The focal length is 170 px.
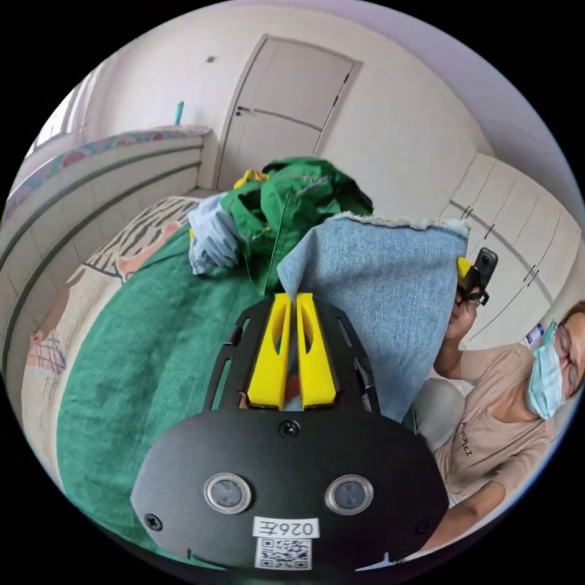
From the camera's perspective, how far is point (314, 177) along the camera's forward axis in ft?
1.36

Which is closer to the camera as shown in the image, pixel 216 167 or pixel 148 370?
pixel 148 370

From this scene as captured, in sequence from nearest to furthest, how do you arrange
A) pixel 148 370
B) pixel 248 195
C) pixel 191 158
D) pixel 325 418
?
pixel 325 418, pixel 148 370, pixel 248 195, pixel 191 158

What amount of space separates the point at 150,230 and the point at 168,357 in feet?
2.02

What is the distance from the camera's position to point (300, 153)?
219.6cm

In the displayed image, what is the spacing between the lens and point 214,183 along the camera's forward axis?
7.477ft

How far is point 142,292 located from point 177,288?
0.11 meters

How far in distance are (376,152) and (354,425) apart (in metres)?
3.42

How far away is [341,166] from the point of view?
7.668 feet

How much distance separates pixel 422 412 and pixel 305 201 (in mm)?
781

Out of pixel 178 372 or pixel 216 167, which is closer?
pixel 178 372

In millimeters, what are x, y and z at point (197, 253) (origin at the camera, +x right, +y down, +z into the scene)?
(-316, -146, 495)

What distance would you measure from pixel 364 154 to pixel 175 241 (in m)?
3.12

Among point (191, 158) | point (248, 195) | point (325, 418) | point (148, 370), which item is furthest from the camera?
point (191, 158)

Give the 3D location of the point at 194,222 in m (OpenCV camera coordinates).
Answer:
(-0.357, -0.267, 0.513)

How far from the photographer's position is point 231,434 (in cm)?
4.4

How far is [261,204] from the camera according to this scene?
1.494 ft

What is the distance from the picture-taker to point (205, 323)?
0.43m

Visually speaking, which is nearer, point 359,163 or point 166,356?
point 166,356

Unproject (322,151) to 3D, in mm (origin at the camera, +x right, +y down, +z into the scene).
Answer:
(461, -2462, 2242)

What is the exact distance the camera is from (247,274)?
0.60 metres

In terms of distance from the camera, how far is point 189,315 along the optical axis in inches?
16.95

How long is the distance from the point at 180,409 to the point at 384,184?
3.38 meters
